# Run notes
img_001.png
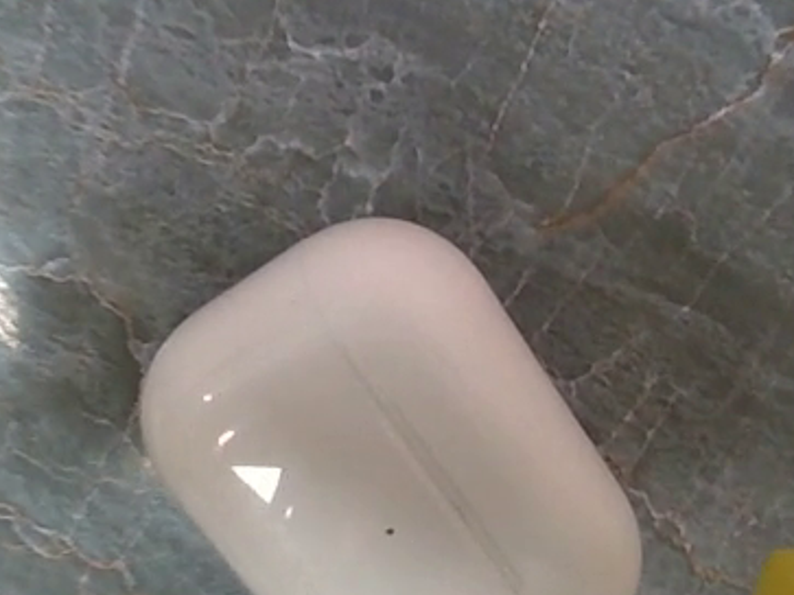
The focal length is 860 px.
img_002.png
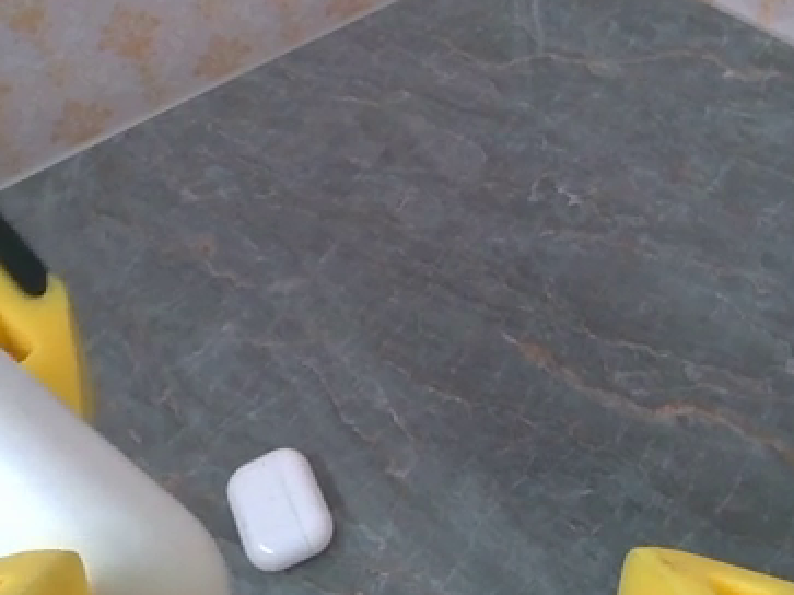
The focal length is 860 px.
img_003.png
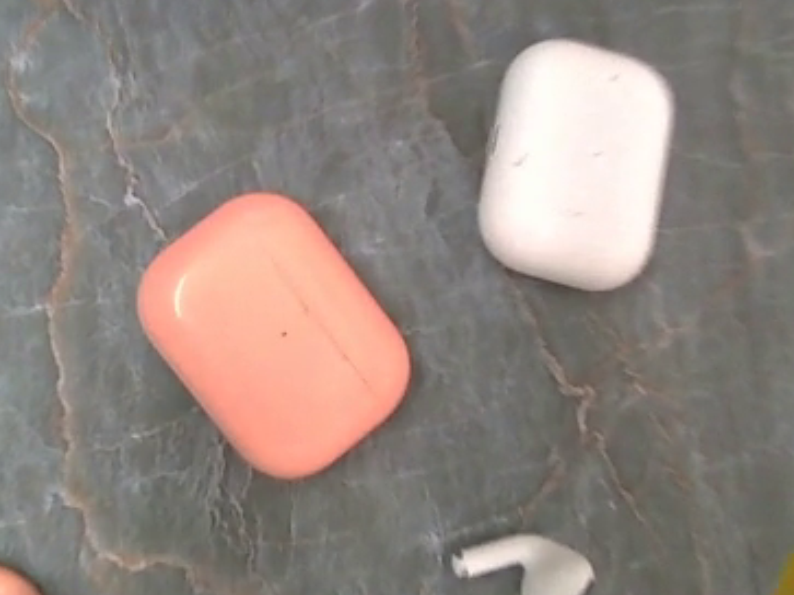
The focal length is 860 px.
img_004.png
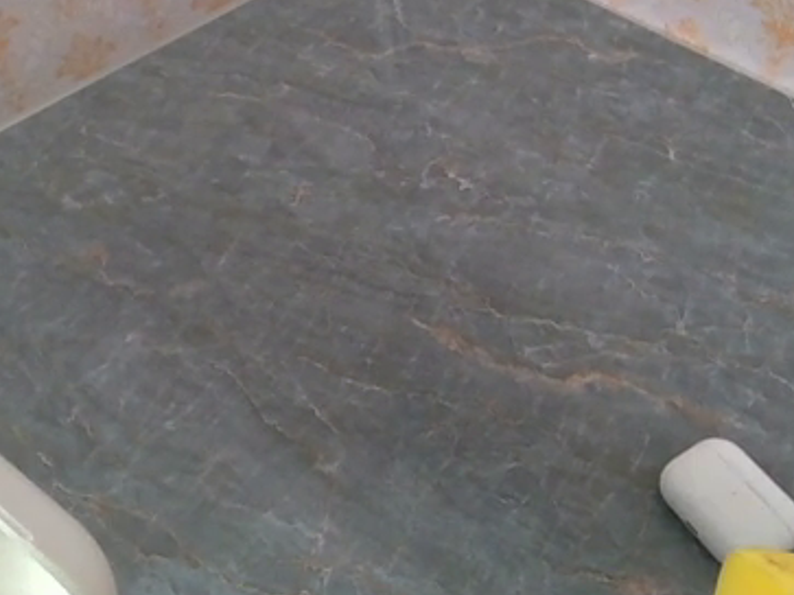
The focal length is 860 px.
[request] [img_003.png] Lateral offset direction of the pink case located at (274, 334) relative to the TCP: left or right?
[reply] left
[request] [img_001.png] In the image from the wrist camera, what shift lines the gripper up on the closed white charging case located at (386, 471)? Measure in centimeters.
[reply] right by 0.3, up by 1.3
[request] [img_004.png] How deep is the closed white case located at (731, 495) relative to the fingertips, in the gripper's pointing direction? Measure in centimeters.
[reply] 23.2
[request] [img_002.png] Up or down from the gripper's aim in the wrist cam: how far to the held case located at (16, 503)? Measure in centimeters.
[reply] up by 0.4
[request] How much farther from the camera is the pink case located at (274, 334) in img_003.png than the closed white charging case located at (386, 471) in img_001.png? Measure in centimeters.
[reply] 9.2
